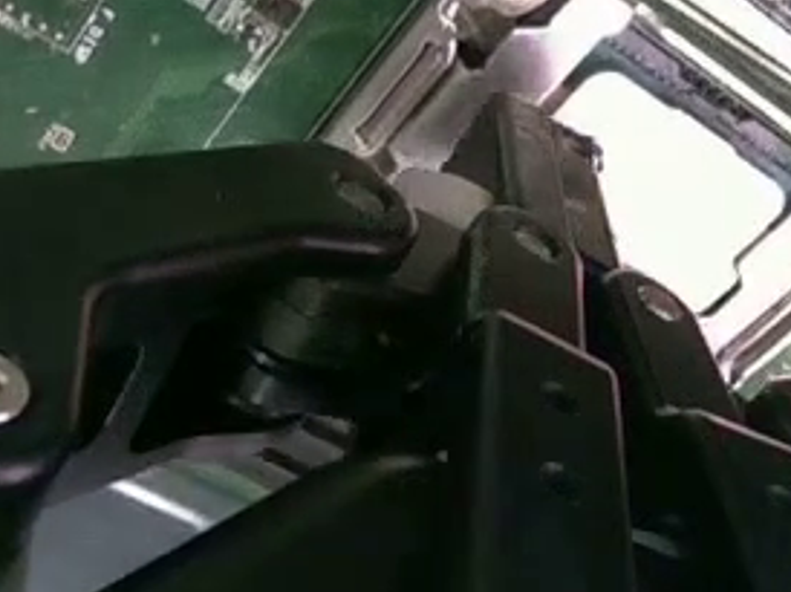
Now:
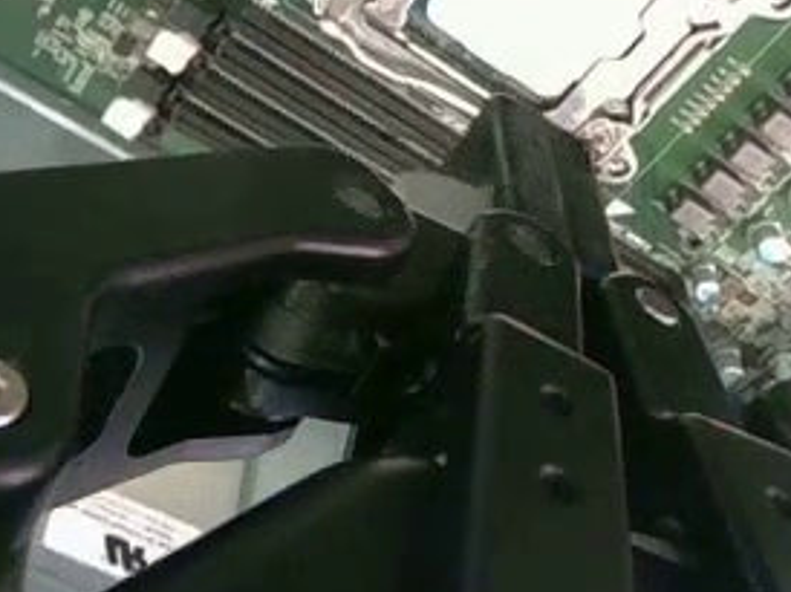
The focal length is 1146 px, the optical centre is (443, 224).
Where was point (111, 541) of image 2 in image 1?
out of view
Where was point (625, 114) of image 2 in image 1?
hidden
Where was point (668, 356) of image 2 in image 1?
on the gripper
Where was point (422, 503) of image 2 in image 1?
on the gripper
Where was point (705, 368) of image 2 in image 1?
on the gripper
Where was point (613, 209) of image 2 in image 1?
hidden
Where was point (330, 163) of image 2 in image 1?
on the gripper
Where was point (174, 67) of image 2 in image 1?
hidden
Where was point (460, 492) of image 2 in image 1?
on the gripper
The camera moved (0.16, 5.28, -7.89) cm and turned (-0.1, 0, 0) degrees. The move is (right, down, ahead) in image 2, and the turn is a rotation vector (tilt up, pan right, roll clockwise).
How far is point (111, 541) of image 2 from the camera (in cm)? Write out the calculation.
Match in image 1: out of view, so can't triangulate
Depth: about 19.9 cm
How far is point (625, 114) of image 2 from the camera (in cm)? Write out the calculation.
Match in image 1: hidden, so can't triangulate
Depth: about 27.6 cm
